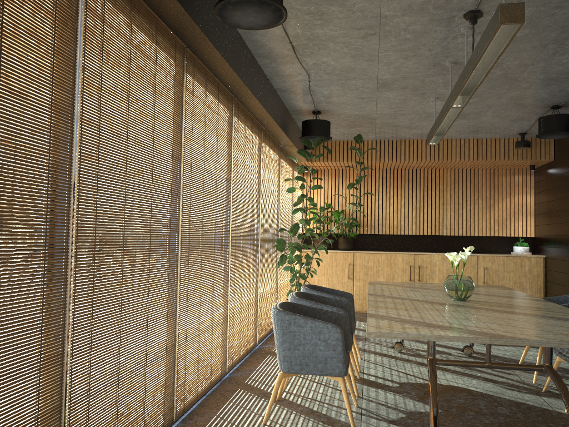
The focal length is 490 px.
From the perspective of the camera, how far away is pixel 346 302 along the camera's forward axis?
543 cm

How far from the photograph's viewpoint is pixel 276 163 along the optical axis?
8044 millimetres

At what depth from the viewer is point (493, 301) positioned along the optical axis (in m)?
4.93

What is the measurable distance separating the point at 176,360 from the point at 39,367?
1733mm

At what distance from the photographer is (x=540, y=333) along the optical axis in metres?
3.20

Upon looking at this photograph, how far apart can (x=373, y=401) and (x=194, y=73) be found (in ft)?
11.2

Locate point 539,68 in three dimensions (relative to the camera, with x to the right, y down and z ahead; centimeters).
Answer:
(290, -165, 560)

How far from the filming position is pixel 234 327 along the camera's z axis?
5633 mm

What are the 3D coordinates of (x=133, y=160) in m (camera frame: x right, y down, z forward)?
(-0.98, -0.34, 3.19)

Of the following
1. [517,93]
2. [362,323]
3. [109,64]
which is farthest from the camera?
[362,323]

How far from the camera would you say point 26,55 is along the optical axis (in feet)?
7.20

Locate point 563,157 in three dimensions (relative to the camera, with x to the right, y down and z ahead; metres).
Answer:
(4.97, -1.00, 8.77)

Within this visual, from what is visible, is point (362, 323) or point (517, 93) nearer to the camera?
point (517, 93)

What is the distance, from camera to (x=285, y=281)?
29.4ft

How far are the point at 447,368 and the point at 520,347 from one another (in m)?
1.91

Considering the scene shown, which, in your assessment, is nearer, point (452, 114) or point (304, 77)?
point (452, 114)

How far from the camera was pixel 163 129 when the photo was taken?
12.0ft

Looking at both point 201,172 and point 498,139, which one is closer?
point 201,172

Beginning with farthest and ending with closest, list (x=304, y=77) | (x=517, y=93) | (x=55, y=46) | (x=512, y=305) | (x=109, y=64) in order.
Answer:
(x=517, y=93)
(x=304, y=77)
(x=512, y=305)
(x=109, y=64)
(x=55, y=46)

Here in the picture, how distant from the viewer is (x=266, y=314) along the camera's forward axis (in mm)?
7351

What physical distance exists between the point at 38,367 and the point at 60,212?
0.74 metres

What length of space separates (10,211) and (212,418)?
270 cm

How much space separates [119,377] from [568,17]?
182 inches
